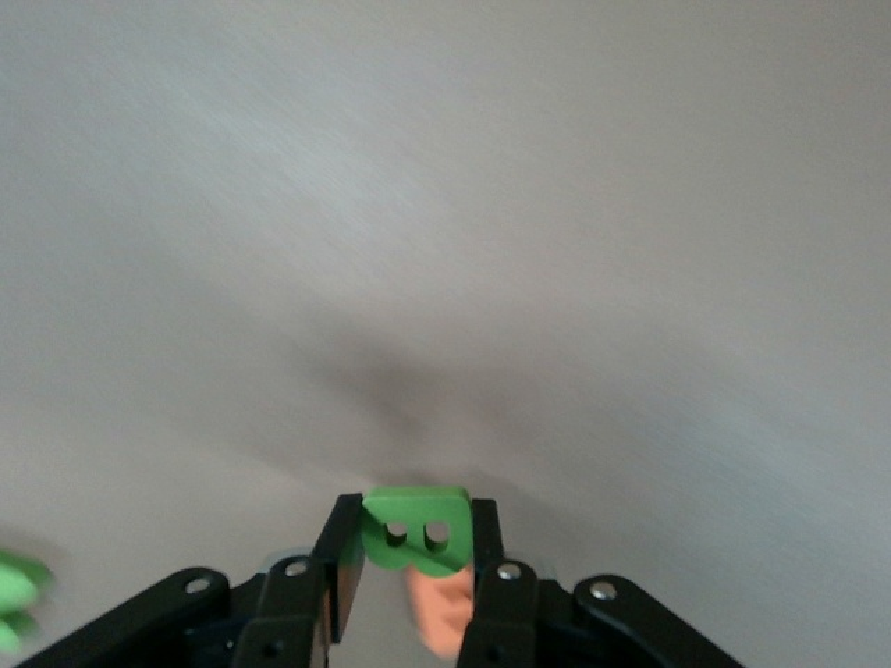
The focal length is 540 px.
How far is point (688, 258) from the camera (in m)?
0.180
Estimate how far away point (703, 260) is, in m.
0.180
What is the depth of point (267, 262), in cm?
18.1
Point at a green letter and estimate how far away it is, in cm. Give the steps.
Pixel: (414, 529)
Opposite edges: (416, 487), (416, 568)
Size in the image = 568 - 487 = 81 px
True size ≈ 2.2 cm
Depth = focal length * true size / size in the image = 540 * 2.2 / 81 = 14.7 cm
